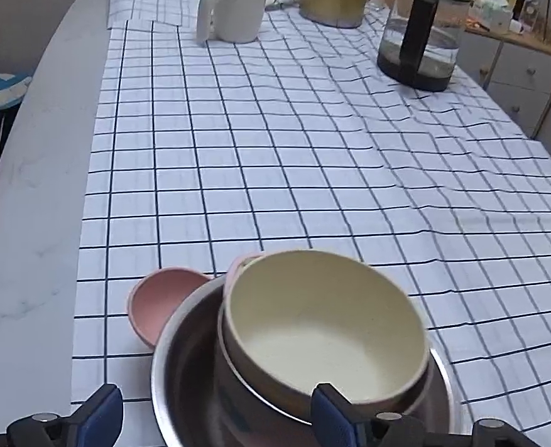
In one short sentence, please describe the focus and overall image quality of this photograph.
The image is somewhat soft and low in resolution, though the main objects remain clearly recognizable.
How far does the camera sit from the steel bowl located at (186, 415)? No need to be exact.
approximately 247 mm
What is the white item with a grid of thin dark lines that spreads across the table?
A tablecloth
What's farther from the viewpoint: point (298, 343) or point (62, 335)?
point (62, 335)
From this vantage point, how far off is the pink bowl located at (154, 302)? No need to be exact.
approximately 323 mm
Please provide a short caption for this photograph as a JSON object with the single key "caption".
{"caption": "Nested dishes on a table with a checked covering, seen from a gripper-mounted camera"}
